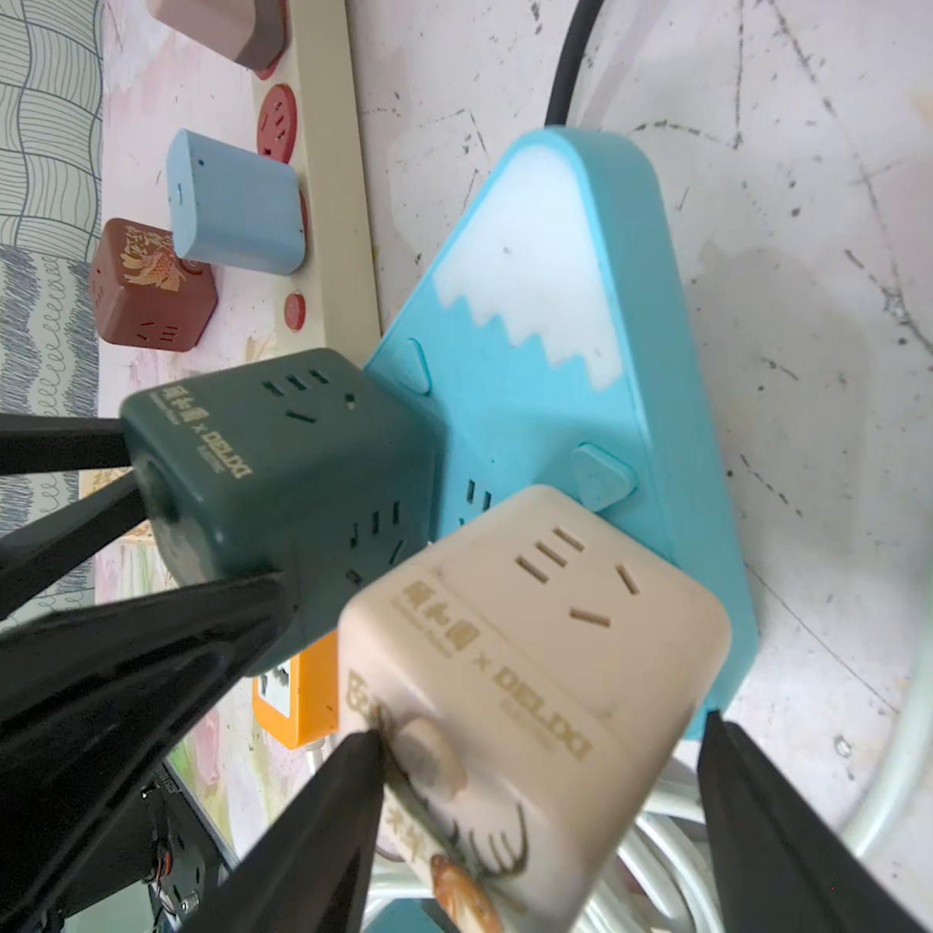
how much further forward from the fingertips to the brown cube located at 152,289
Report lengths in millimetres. 277 millimetres along the approach axis.
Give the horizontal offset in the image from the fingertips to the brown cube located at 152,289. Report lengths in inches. 9.7 inches left, approximately.
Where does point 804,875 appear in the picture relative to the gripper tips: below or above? In the picture, point 804,875 is below the gripper tips.
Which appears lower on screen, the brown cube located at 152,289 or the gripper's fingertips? In the photo, the gripper's fingertips appear lower than the brown cube located at 152,289.
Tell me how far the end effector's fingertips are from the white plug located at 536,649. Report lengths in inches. The gap is 0.9 inches.
